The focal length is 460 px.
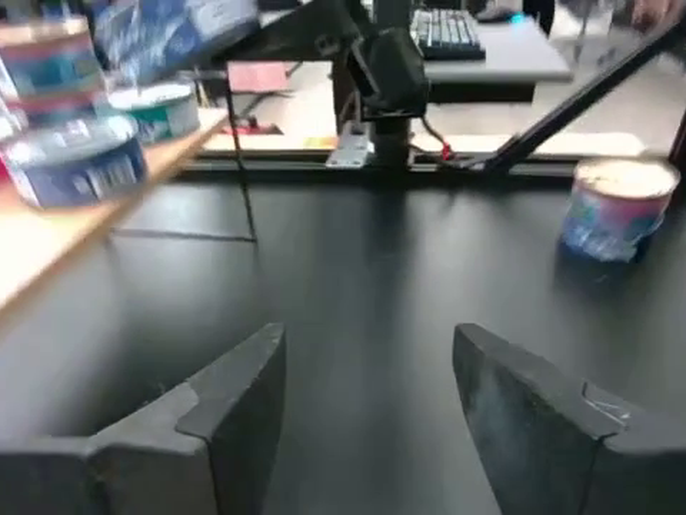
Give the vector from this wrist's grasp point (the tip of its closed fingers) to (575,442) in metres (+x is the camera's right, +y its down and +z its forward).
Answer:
(0.024, 0.005, -0.047)

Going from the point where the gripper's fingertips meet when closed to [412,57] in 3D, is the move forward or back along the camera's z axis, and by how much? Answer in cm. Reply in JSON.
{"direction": "forward", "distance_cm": 15.8}

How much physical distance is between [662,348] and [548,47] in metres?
0.787

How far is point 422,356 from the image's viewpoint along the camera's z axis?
0.365 m

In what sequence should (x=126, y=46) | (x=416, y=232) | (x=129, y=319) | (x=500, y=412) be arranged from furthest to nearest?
(x=416, y=232) > (x=129, y=319) > (x=126, y=46) > (x=500, y=412)

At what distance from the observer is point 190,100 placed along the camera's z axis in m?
0.385

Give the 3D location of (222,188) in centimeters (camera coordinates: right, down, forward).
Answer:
(-16.8, -9.6, 63.8)

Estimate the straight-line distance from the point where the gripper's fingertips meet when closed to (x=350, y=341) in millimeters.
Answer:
279

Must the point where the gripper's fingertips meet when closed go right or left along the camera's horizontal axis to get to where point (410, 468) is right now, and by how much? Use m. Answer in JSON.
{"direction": "right", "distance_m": 0.035}

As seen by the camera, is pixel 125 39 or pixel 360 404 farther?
pixel 360 404

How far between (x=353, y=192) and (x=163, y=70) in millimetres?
390

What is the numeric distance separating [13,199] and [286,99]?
3328mm

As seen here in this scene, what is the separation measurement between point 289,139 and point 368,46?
1.636 feet

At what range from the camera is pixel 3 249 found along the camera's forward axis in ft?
0.811

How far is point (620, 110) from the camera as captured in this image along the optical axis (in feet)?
9.116

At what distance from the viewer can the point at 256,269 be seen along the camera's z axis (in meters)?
0.476

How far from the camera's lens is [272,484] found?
0.284 m

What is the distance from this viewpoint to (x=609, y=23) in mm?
3644

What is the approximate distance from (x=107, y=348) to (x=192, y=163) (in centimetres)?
37.3

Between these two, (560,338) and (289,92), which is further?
(289,92)

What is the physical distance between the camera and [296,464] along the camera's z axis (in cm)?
29.4

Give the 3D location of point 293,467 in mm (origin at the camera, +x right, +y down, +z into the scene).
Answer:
(-32, 134, 293)

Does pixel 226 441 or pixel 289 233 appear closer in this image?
pixel 226 441

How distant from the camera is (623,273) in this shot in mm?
438

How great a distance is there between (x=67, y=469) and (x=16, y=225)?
0.296 m

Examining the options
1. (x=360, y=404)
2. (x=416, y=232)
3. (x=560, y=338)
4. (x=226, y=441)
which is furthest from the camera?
(x=416, y=232)

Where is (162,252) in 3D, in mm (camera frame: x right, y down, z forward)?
(-203, -6, 512)
